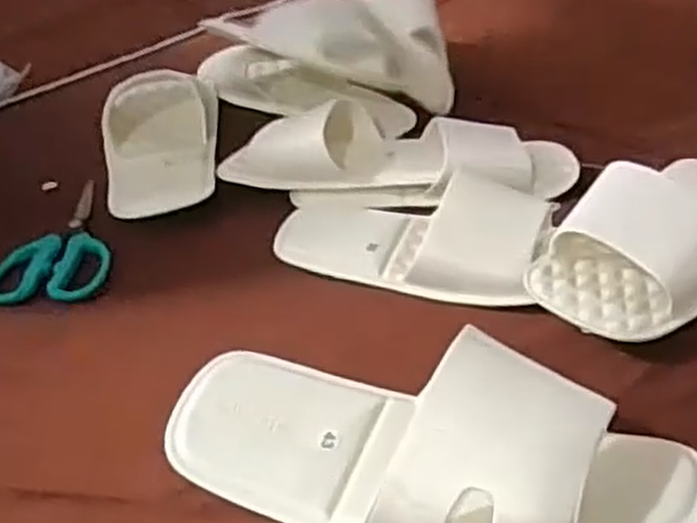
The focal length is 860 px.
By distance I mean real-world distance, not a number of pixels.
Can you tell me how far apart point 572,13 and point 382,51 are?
33.1 centimetres

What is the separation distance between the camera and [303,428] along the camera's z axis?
1.540ft

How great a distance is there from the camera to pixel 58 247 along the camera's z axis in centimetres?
68.3

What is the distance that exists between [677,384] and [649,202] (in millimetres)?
125

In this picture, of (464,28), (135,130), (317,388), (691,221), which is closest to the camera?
(317,388)

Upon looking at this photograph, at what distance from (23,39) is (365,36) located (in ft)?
2.03

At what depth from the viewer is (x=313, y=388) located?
1.594 ft

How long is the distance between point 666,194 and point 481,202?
4.82 inches

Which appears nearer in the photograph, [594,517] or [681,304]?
[594,517]

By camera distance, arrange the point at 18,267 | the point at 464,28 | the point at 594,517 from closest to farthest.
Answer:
the point at 594,517, the point at 18,267, the point at 464,28

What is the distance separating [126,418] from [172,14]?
0.83 metres

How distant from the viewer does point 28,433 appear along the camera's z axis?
583mm

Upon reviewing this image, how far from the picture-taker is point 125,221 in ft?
2.31

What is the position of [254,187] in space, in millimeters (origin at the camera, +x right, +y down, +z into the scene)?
(-79, -62, 721)

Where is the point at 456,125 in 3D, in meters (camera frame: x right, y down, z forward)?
(0.090, -0.112, 0.717)

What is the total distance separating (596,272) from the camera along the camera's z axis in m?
0.56

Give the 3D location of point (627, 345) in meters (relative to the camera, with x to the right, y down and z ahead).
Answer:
(0.171, 0.051, 0.520)

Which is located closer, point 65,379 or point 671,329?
point 671,329

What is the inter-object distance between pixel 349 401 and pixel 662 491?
6.74 inches

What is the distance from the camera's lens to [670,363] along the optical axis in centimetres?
51.7

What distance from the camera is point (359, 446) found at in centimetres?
46.2

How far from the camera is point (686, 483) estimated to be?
407 millimetres
